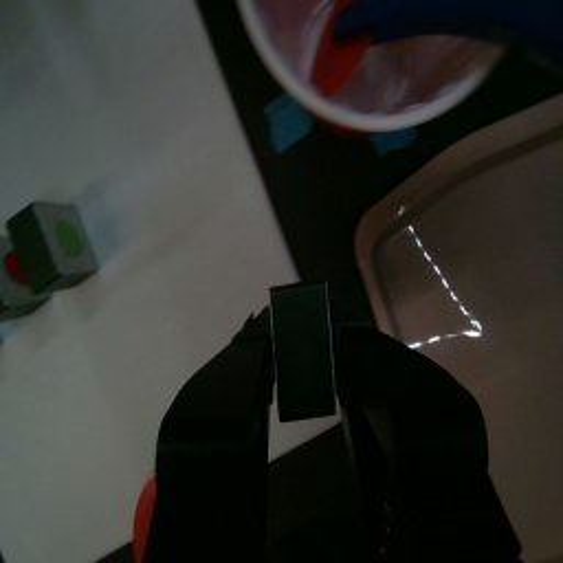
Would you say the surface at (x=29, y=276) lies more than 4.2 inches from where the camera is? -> Yep.
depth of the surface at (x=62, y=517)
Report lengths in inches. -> Approx. 9.7 inches.
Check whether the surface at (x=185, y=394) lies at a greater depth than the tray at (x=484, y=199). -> Nope.
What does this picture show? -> A dim view from above shows dark gripper fingers holding a dark green block, with a white surface and small marked blocks on the left, and a round container and a brownish tray on the right.
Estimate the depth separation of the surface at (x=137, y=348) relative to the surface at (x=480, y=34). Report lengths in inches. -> Approx. 5.1 inches.
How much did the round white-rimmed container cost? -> The photo can't show what the container cost.
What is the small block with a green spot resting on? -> It is resting on a white surface.
